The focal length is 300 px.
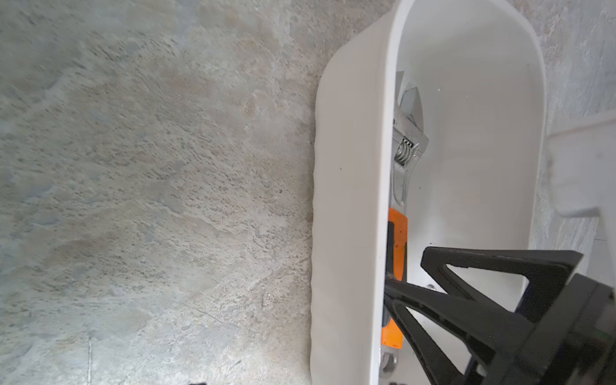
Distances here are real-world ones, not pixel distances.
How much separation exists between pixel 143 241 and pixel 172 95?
0.06 metres

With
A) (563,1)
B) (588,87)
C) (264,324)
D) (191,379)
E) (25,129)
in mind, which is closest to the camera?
(25,129)

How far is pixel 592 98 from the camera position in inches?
18.51

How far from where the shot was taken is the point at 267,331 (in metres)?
0.16

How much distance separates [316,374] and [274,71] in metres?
0.16

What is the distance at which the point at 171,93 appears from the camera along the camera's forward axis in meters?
0.13

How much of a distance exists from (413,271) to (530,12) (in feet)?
0.93

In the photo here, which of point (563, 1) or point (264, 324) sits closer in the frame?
point (264, 324)

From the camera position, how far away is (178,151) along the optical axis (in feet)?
0.44

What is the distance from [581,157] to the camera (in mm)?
108

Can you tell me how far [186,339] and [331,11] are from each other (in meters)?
0.18

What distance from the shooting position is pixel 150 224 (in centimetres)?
12.7

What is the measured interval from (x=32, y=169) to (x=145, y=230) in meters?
0.04

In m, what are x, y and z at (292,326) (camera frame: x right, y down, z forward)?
(-0.010, 0.077, 0.172)

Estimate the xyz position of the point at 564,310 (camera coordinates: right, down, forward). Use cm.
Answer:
(11.1, 4.8, 12.6)

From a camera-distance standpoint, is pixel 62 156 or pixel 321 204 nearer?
pixel 62 156

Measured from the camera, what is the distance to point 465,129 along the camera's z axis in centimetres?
23.3

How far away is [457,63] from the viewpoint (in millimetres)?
214

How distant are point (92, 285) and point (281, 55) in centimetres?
13.4

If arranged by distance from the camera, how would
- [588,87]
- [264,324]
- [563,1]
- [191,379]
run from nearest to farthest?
[191,379], [264,324], [563,1], [588,87]

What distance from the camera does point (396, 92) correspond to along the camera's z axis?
0.652 feet

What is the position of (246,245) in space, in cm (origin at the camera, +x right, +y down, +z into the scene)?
(-3.3, 2.7, 15.3)

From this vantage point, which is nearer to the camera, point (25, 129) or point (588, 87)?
point (25, 129)
